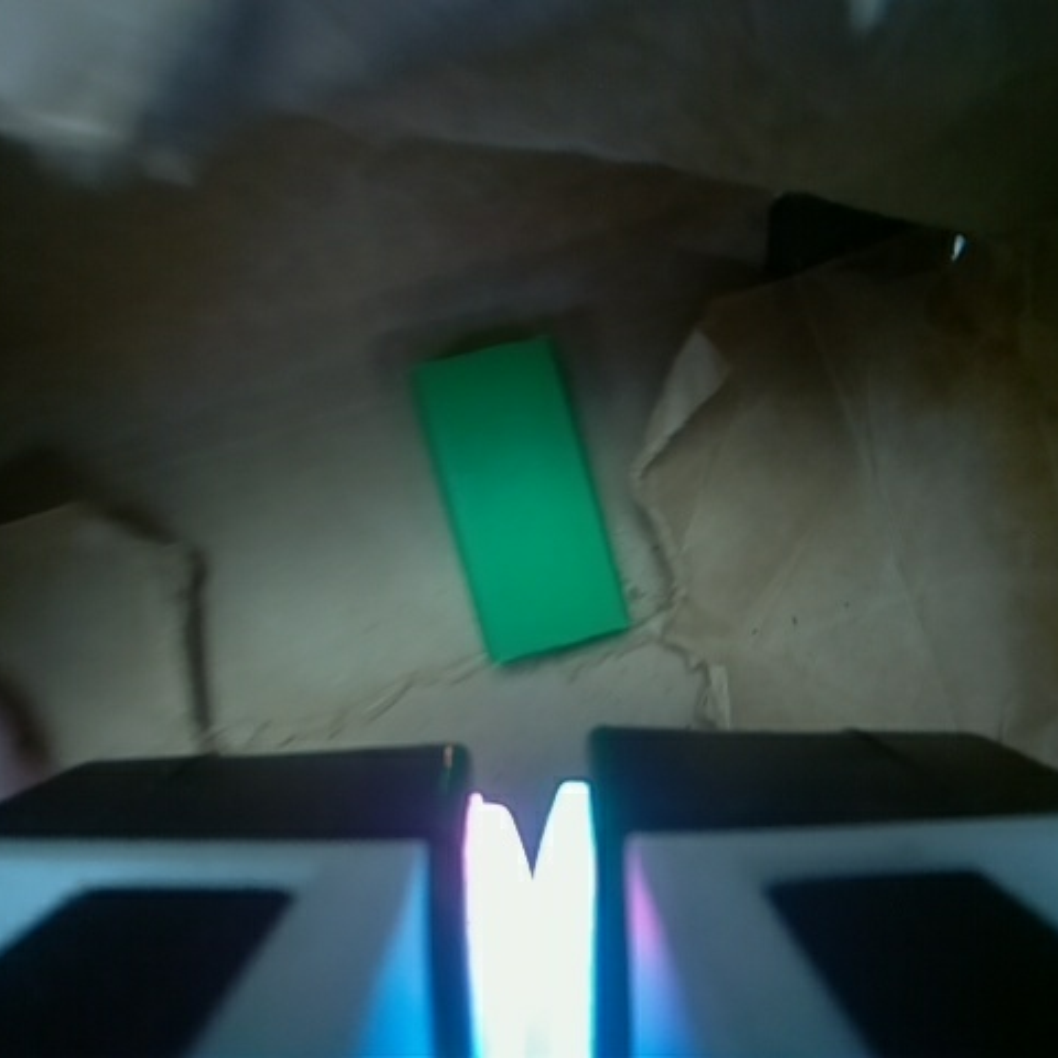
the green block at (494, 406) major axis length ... 7 centimetres
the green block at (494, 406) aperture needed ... 3 centimetres
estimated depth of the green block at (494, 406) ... 16 centimetres
